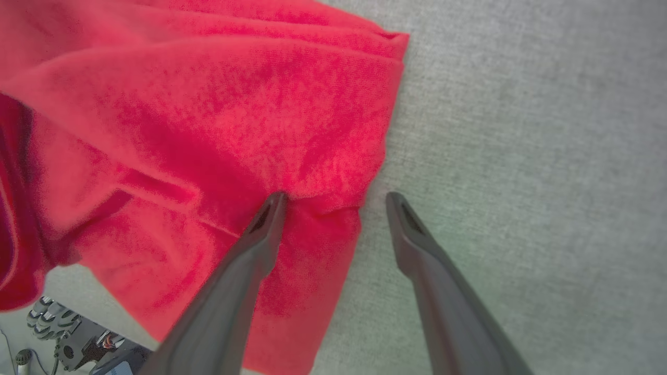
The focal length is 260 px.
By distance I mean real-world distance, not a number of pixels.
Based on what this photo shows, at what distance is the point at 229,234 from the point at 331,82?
77mm

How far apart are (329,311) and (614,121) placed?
142 millimetres

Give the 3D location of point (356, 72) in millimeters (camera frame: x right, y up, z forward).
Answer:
(9, 42, 97)

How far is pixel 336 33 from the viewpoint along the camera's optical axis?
0.100 metres

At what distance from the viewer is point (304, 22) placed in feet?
0.343

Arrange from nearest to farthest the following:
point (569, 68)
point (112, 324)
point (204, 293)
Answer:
point (204, 293) < point (569, 68) < point (112, 324)

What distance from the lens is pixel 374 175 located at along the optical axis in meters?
0.107

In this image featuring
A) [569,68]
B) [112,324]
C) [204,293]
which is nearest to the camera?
[204,293]

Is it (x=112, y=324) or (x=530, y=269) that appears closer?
(x=530, y=269)

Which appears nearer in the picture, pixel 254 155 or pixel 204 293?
pixel 204 293

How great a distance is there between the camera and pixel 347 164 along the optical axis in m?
0.106

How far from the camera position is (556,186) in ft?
0.323

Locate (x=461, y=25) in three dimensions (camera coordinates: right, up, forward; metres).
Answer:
(0.052, 0.063, 0.100)

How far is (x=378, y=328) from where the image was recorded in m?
0.121

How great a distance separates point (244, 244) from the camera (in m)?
0.080

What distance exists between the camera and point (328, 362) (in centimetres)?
13.0

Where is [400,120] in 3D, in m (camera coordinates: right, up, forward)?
(0.029, 0.027, 0.106)

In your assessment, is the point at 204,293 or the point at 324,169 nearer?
the point at 204,293

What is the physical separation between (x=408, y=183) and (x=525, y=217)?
49 millimetres

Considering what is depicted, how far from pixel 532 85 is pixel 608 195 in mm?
53

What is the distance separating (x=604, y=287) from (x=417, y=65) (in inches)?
4.77

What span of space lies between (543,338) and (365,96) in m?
0.130

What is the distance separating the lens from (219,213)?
10.8 cm
